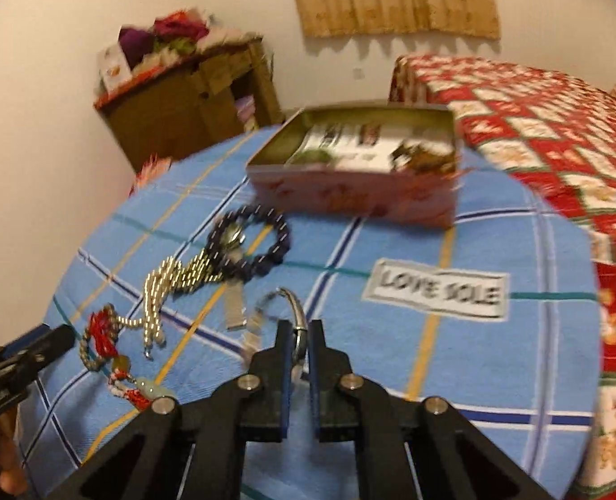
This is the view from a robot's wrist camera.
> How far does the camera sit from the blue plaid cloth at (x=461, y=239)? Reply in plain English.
Seen from the camera, the blue plaid cloth at (x=461, y=239) lies at a depth of 18.7 cm.
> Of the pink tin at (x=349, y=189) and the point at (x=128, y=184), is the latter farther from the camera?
Yes
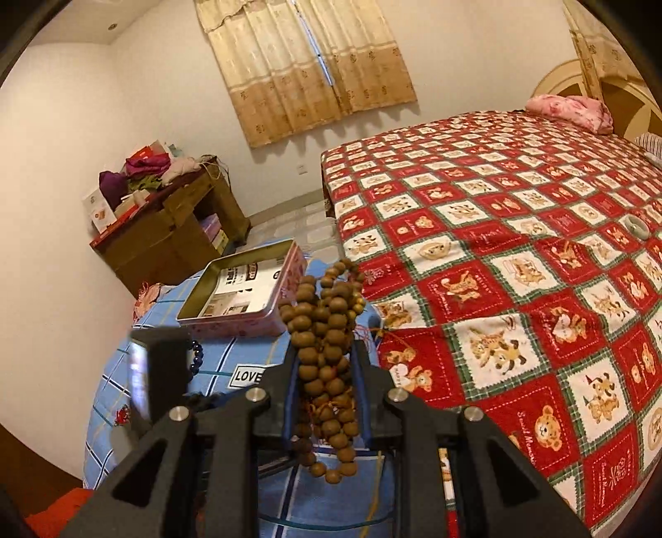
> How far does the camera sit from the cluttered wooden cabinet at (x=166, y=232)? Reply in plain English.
Seen from the camera, the cluttered wooden cabinet at (x=166, y=232) lies at a depth of 112.0 cm.
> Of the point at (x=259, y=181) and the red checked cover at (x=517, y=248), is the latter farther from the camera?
No
